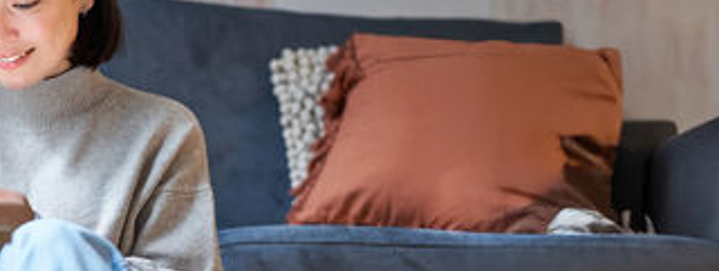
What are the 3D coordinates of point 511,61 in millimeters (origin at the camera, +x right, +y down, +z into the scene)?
(257, -126, 2440)

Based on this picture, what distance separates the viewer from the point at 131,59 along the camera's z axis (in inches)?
94.6

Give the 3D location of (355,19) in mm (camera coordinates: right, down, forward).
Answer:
(-8, -213, 2606)

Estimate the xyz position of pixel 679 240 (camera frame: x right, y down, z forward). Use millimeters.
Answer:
(432, 142, 1977)

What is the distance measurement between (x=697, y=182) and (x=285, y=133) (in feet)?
2.32

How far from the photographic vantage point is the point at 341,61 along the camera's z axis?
8.10ft

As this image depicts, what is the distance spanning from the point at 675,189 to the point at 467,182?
12.4 inches

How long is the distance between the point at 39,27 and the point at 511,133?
1091mm

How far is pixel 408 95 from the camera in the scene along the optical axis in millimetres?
2375

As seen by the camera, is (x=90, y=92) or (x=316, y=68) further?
(x=316, y=68)

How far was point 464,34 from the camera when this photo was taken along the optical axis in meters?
2.64

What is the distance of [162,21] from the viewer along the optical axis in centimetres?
245

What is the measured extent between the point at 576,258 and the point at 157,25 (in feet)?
2.95

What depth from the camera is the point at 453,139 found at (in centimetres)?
231

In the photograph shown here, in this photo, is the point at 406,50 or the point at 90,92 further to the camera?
the point at 406,50

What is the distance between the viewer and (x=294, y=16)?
2.56 metres

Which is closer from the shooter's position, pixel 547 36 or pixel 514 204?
pixel 514 204

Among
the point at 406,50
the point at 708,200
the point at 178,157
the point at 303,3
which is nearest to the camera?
the point at 178,157

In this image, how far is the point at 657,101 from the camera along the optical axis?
305 centimetres

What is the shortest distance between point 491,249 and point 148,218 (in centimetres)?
63

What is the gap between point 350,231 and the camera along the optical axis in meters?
1.90

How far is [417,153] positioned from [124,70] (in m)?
0.52

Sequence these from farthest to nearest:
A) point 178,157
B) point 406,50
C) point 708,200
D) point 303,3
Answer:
point 303,3
point 406,50
point 708,200
point 178,157
